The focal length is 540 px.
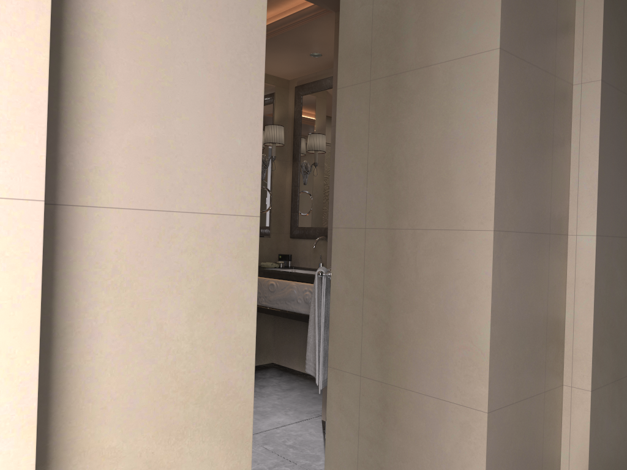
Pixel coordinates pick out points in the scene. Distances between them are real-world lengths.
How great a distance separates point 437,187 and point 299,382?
2522 mm

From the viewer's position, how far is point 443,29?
6.75ft

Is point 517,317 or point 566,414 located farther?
point 566,414

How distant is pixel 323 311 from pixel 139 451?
1.78 metres

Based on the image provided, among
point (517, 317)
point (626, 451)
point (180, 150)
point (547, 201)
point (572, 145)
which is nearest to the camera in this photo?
point (180, 150)

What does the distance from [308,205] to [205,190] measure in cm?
345

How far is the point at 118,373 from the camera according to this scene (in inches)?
39.4

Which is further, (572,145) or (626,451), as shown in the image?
(626,451)

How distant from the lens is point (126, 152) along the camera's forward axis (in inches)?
39.4

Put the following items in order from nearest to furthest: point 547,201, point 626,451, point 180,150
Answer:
1. point 180,150
2. point 547,201
3. point 626,451

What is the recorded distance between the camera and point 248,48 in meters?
1.18

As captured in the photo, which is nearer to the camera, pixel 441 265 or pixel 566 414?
pixel 441 265

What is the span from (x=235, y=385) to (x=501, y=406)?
1179 mm

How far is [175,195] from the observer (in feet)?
3.50

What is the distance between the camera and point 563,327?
2279 mm

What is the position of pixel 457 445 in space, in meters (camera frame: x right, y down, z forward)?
(0.52, 0.76, 1.97)

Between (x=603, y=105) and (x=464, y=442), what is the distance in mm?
1457

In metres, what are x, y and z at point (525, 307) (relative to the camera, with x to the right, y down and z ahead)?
(0.80, 0.27, 2.05)

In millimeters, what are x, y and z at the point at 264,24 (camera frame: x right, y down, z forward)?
(-109, -468, 1204)

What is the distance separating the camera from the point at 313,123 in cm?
453

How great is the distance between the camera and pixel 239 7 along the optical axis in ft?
3.81

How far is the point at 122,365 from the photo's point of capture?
1003 mm

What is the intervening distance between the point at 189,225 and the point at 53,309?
0.97 ft
